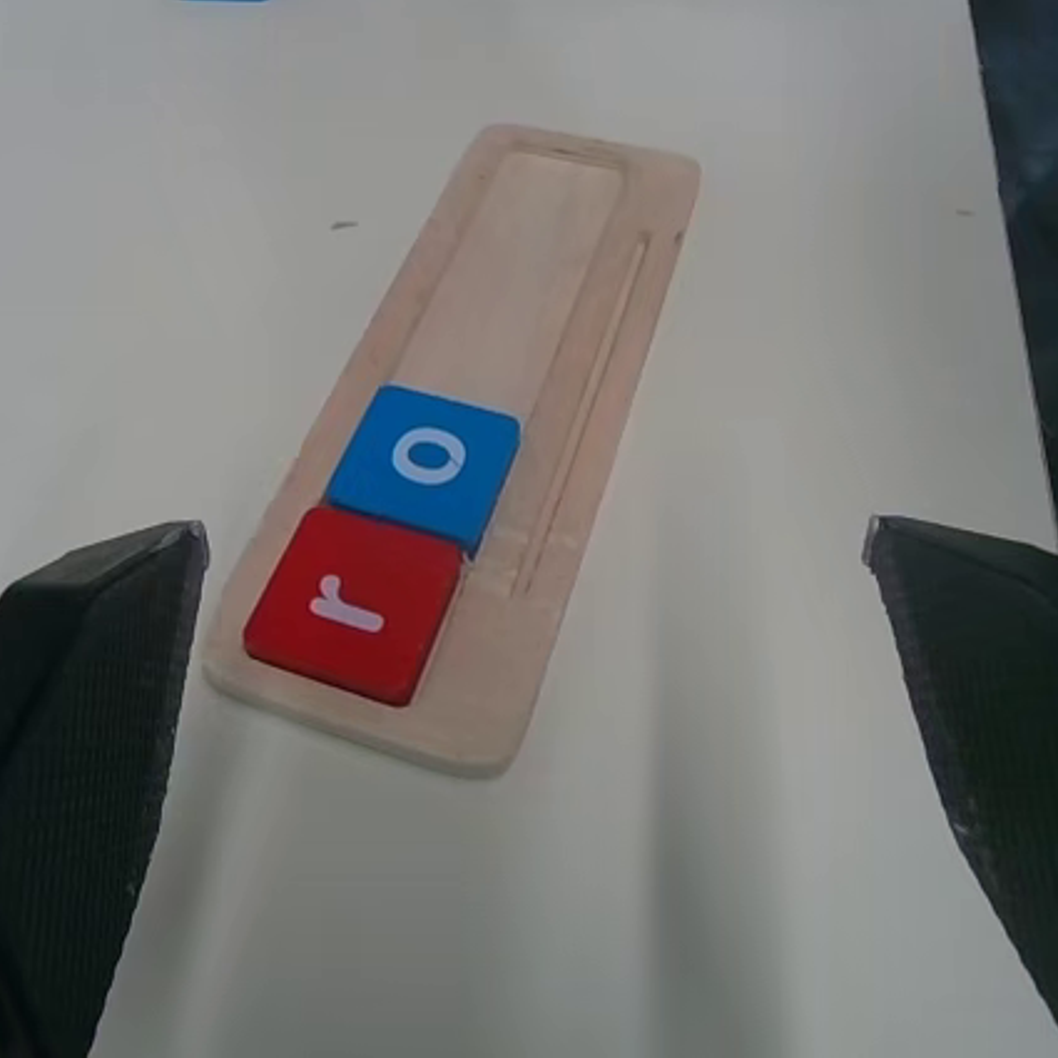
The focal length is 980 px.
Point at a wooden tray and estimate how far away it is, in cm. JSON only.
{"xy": [524, 299], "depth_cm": 20.1}
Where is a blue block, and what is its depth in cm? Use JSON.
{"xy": [424, 466], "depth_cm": 16.8}
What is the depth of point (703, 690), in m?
0.153
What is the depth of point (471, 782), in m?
0.145
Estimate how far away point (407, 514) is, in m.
0.163
